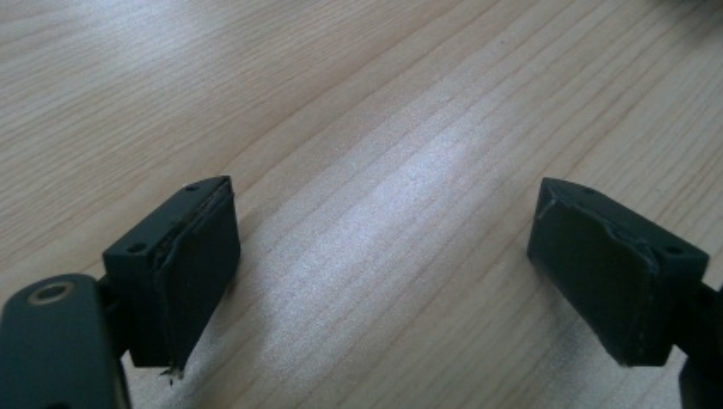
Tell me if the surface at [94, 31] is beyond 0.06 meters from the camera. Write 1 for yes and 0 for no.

1

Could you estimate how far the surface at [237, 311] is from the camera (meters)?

around 0.097 meters

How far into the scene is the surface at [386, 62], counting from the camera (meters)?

around 0.134 meters

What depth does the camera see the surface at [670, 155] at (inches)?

around 4.7 inches

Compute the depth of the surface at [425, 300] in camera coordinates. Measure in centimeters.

around 10.0 centimeters

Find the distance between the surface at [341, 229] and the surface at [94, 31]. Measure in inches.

around 4.8 inches

